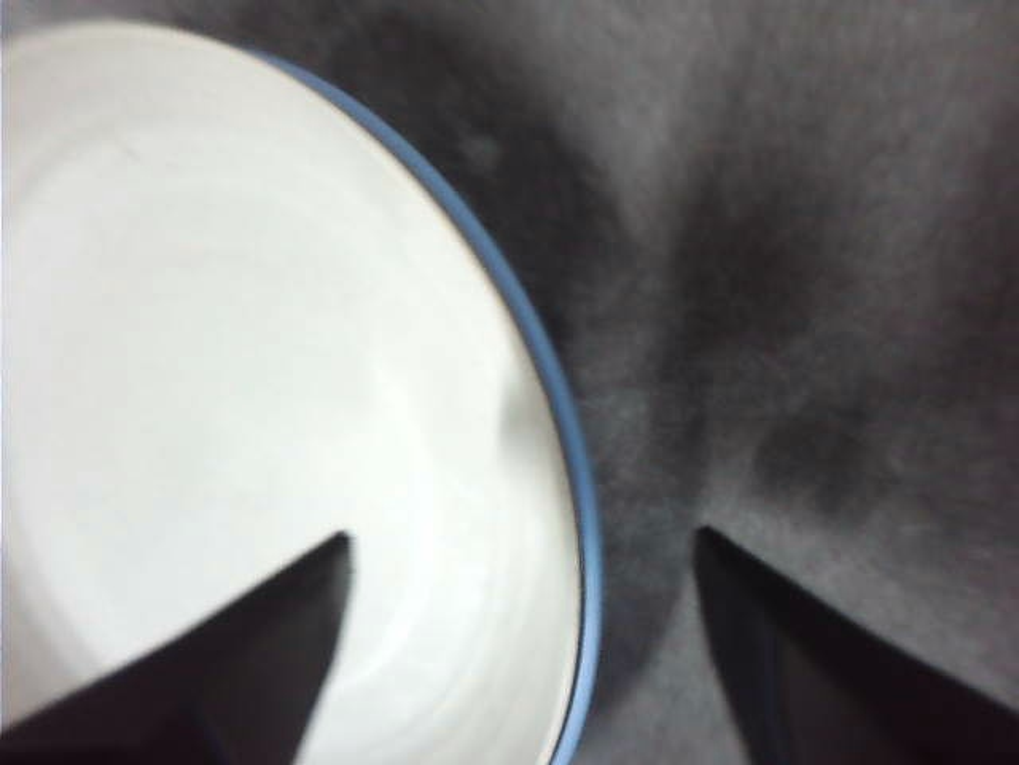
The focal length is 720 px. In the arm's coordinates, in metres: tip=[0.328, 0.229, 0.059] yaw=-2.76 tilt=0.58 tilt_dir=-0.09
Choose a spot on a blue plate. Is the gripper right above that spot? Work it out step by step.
Blue plate: pixel (561, 418)
Where the gripper would land: (560, 532)
Error right in the picture ~ 0.000 m
Error up in the picture ~ 0.022 m
Picture right, in the arm's axes = (cos(yaw), sin(yaw)) = (cos(-2.76), sin(-2.76)) = (-0.928, -0.372)
Picture up, in the arm's axes = (-sin(yaw), cos(yaw)) = (0.372, -0.928)
Move = error right * picture right + error up * picture up = 0.000 * (-0.928, -0.372) + 0.022 * (0.372, -0.928) = (0.008, -0.020) m
Goal = tip + move = (0.328, 0.229) + (0.008, -0.020) = (0.336, 0.209) m
Length of the move = sqrt(0.008**2 + (-0.020)**2) = 0.022 m
Lined up (within 0.02 m)? 0.022 >= 0.02, so no
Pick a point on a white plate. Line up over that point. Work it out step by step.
White plate: pixel (241, 365)
Where the gripper would land: (560, 532)
Error right in the picture ~ -0.086 m
Error up in the picture ~ 0.026 m
Picture right, in the arm's axes = (cos(yaw), sin(yaw)) = (cos(-2.76), sin(-2.76)) = (-0.928, -0.372)
Picture up, in the arm's axes = (-sin(yaw), cos(yaw)) = (0.372, -0.928)
Move = error right * picture right + error up * picture up = -0.086 * (-0.928, -0.372) + 0.026 * (0.372, -0.928) = (0.089, 0.008) m
Goal = tip + move = (0.328, 0.229) + (0.089, 0.008) = (0.417, 0.237) m
Length of the move = sqrt(0.089**2 + 0.008**2) = 0.089 m
Lined up already (within 0.02 m)? 0.089 >= 0.02, so no
